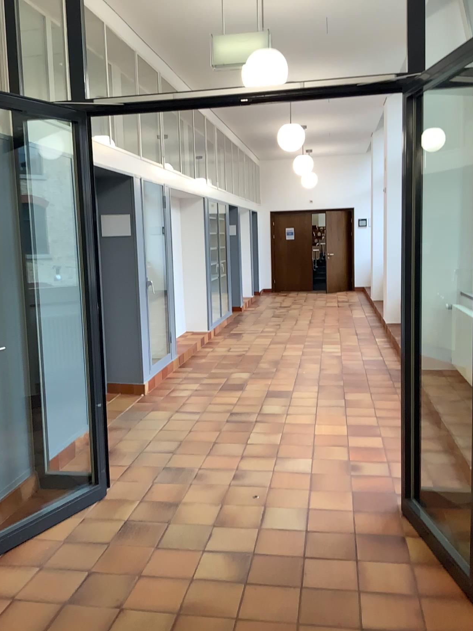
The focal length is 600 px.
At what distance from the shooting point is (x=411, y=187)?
3093 millimetres

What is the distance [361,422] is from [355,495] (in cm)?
135

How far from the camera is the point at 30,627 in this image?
7.94 feet

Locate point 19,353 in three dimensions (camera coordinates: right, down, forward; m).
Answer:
(-1.31, 0.23, 3.59)

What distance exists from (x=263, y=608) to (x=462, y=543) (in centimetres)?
101

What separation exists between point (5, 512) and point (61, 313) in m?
1.38

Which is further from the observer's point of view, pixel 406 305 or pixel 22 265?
pixel 22 265

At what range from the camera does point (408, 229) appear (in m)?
3.16

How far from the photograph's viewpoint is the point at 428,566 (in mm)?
2816

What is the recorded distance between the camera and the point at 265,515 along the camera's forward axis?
330 centimetres

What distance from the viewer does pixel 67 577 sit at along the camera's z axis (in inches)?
109

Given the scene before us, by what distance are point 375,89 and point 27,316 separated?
7.90ft

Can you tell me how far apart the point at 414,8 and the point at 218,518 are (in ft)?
9.46

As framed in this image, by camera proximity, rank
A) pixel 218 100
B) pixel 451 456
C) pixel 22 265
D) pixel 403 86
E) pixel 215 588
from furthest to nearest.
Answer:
pixel 451 456, pixel 22 265, pixel 218 100, pixel 403 86, pixel 215 588

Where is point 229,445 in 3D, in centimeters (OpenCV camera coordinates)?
(-5, 95, 439)

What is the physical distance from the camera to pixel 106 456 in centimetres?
378

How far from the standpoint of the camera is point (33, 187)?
12.1ft

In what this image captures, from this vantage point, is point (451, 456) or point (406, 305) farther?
point (451, 456)

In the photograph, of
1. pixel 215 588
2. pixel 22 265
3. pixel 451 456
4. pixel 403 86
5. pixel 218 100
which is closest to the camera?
pixel 215 588

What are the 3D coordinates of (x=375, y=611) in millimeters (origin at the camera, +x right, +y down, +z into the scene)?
(566, 1205, 2491)

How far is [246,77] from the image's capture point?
3272 mm

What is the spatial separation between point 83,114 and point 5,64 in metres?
0.58

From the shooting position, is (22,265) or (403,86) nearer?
(403,86)
